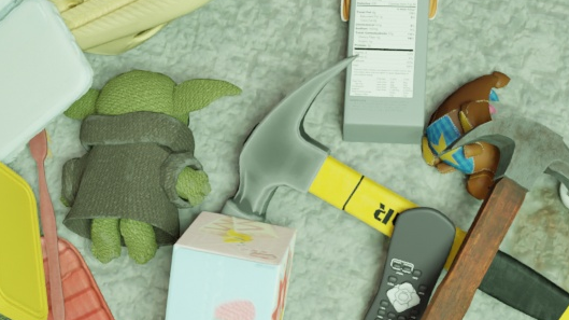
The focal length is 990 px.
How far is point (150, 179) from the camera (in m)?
0.737
